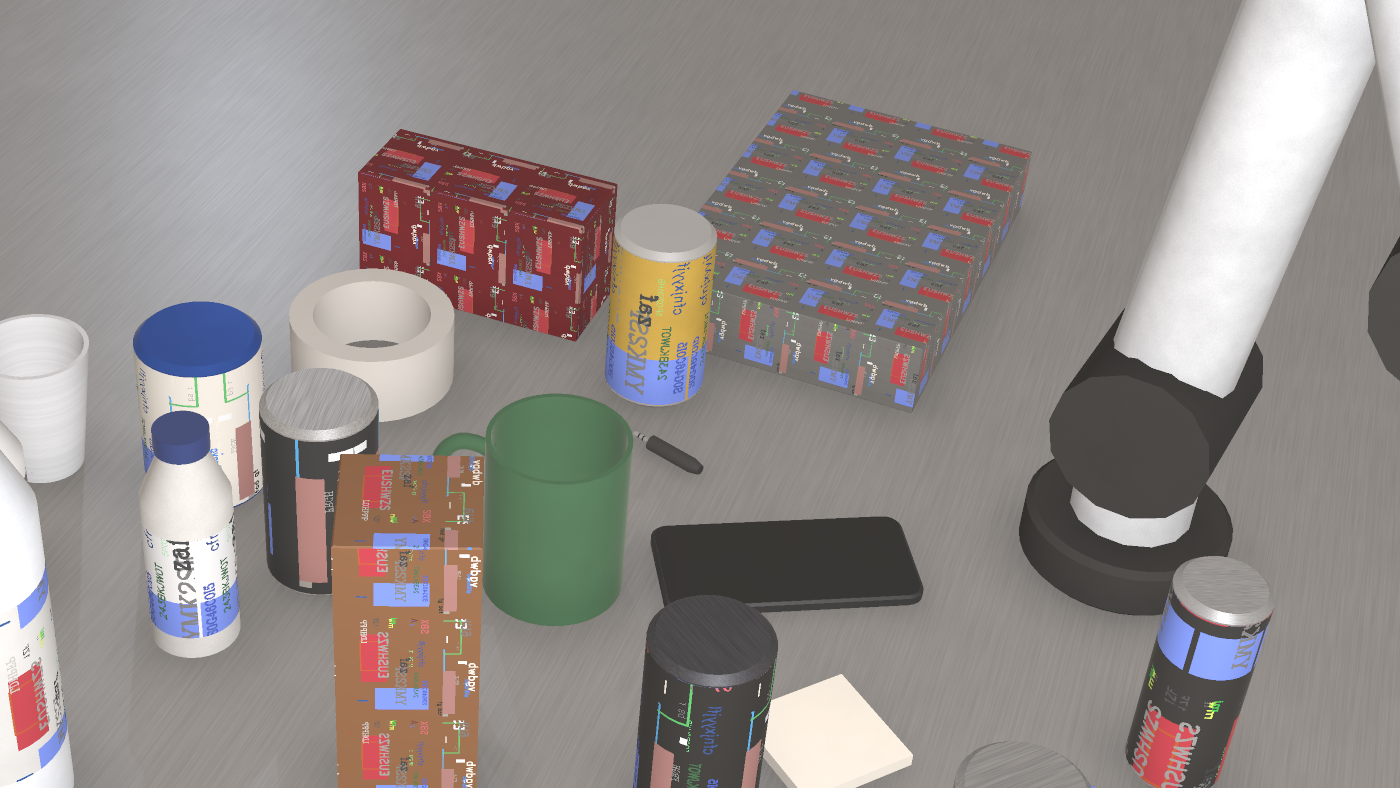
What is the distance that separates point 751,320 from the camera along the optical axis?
1.443 m

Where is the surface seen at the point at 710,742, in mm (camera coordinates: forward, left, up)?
(1069, -5, -174)

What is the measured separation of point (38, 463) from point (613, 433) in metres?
0.354

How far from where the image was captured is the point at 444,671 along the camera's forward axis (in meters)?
1.038

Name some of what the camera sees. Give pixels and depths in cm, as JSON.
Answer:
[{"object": "tile", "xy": [830, 738], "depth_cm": 117.8}]

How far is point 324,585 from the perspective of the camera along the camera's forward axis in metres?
1.237

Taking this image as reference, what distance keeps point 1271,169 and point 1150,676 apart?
27.6 centimetres

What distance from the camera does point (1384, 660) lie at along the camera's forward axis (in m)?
1.277

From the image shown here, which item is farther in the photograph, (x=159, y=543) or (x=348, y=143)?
(x=348, y=143)

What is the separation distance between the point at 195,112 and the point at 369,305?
1.105 feet

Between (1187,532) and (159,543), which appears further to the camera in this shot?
(1187,532)

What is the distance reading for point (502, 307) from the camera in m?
1.475

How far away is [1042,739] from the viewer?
1201 mm

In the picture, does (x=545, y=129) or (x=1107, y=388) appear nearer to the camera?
(x=1107, y=388)

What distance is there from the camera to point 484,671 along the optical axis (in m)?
1.209

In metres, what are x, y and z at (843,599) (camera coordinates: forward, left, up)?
(1.270, -0.085, -0.122)

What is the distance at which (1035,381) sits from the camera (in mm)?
1477

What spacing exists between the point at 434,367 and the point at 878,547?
12.20 inches
